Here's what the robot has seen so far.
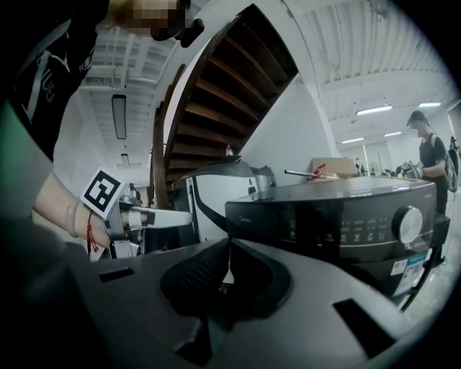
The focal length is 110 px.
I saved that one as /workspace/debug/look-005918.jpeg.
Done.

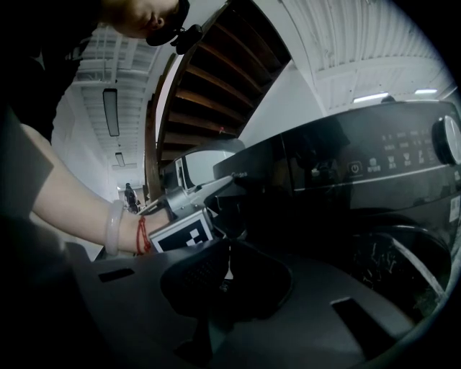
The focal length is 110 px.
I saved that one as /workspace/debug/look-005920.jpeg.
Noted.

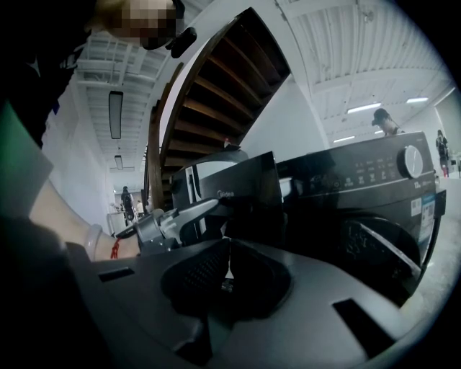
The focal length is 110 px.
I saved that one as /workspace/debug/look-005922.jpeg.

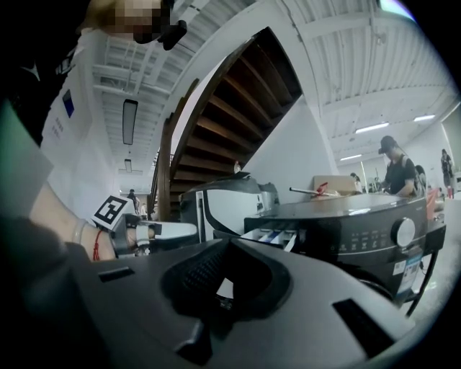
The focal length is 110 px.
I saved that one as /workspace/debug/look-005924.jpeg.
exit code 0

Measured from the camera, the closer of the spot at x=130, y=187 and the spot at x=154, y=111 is the spot at x=154, y=111.
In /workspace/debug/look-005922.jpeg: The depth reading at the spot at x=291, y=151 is 1.52 metres.
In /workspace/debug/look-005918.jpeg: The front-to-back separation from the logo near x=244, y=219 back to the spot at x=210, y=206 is 0.35 metres.
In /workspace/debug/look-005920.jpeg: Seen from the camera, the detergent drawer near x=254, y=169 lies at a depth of 0.20 metres.
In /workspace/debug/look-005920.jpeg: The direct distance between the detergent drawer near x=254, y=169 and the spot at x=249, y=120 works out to 1.87 metres.
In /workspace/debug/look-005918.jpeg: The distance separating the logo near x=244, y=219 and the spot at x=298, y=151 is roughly 1.57 metres.
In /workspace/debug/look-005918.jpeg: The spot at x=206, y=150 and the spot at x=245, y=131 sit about 0.73 metres from each other.
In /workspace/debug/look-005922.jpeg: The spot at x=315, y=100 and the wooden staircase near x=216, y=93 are 2.61 metres apart.
